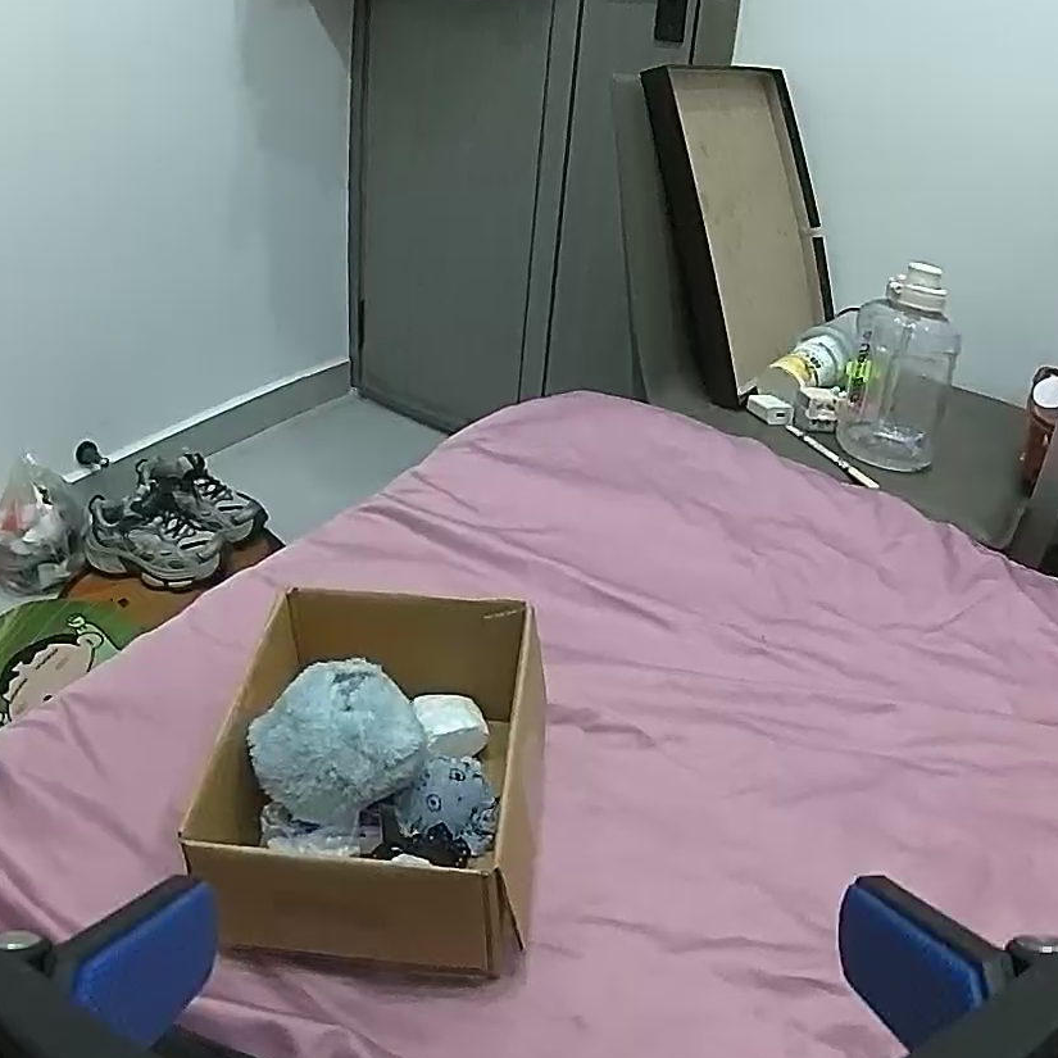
Question: If you covered the right half of this photo with your hand, would most of the fluffy light-blue plush ball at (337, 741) still be visible? Return JSON.
Answer: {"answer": "yes"}

Question: If someone looks at this photo as it is, which side, right or left, should they search for the brown cardboard box at (281, 903)? Return JSON.
Answer: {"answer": "left"}

Question: Moving sideways, through which edge could the fluffy light-blue plush ball leave the frame only after the longer trip: right or left? Return JSON.
Answer: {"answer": "right"}

Question: Sliding the brown cardboard box at (281, 903) straight sideways out of the frame, which way is the longer trip, right or left? Return JSON.
Answer: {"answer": "right"}

